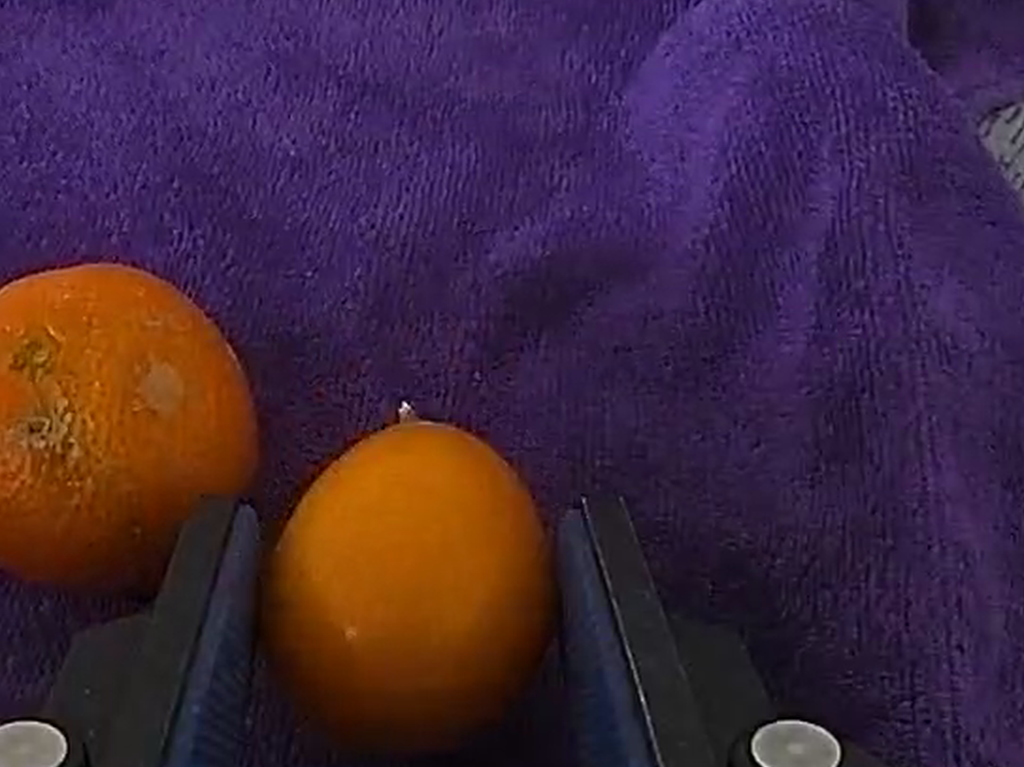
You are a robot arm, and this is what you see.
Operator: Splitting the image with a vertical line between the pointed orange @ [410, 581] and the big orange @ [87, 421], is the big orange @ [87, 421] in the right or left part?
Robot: left
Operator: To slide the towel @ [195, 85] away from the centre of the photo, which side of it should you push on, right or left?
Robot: right
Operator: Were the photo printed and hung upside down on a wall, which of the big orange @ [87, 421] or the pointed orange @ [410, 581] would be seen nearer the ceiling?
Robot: the pointed orange
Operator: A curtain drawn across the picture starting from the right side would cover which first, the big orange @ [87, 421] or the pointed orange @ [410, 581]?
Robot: the pointed orange
